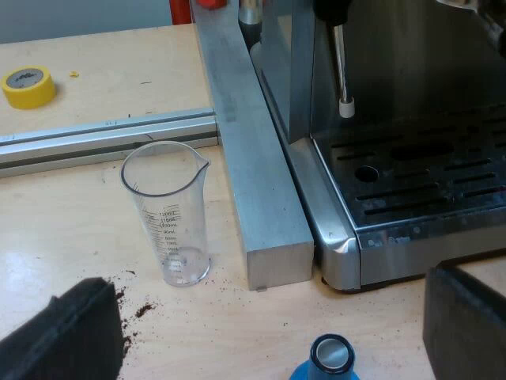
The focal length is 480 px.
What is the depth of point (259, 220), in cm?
36.7
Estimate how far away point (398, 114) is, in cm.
42.9
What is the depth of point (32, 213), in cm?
44.7
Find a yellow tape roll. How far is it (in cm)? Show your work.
Location: (28, 87)
Opposite edges: (6, 96), (50, 78)
Apparent size = √((50 - 6)² + (96 - 78)²) = 48 px
Actual size ≈ 5.4 cm
Distance from the camera = focal length × actual size / apparent size = 480 × 5.4 / 48 = 54.0 cm
